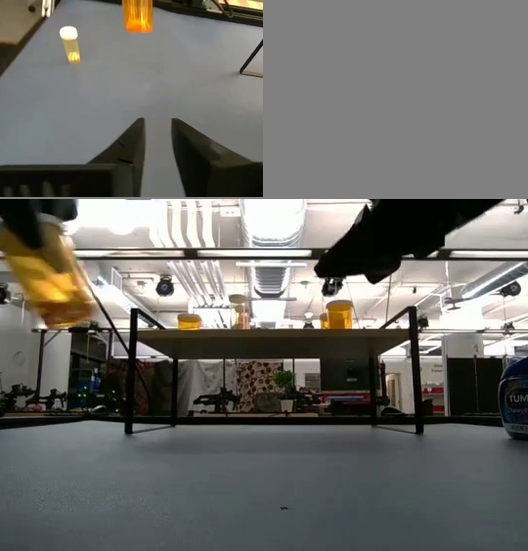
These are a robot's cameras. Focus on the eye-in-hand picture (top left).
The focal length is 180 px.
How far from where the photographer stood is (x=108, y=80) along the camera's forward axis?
0.323m

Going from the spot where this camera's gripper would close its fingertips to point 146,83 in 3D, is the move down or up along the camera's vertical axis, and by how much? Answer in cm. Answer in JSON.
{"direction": "up", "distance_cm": 4.6}

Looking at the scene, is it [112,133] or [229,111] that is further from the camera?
[229,111]

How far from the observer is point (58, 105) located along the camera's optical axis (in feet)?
0.935

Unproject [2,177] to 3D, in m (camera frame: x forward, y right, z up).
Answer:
(0.036, -0.025, -0.015)

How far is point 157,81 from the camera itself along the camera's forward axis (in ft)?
1.082

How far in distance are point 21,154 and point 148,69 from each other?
242mm

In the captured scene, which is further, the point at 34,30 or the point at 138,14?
the point at 34,30

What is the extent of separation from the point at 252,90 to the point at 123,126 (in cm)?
26.1

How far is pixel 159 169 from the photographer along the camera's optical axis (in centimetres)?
23.3

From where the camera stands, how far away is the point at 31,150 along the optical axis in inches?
9.47

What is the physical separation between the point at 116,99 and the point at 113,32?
0.641 feet

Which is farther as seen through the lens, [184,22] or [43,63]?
[184,22]

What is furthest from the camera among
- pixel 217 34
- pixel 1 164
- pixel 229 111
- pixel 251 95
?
pixel 217 34

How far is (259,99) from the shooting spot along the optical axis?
0.317 meters

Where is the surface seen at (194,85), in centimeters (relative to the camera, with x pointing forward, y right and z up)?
(33.0, 11.9, 2.5)

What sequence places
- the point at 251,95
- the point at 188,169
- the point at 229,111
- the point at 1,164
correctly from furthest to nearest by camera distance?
the point at 251,95, the point at 229,111, the point at 1,164, the point at 188,169

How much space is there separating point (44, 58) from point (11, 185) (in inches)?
13.91

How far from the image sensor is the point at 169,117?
0.283m

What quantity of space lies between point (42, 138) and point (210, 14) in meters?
0.510

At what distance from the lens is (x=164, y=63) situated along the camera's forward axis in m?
0.362

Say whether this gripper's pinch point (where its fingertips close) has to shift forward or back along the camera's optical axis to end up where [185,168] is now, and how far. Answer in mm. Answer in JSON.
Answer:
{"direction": "back", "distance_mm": 26}

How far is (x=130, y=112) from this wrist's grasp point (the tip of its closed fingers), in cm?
17.8

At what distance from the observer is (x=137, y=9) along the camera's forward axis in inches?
8.94

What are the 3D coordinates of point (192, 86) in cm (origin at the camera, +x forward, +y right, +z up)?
(32.7, 11.4, 2.2)

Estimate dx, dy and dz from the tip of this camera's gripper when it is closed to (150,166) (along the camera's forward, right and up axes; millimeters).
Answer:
(127, 6, -72)

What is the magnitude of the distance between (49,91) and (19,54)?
0.114 metres
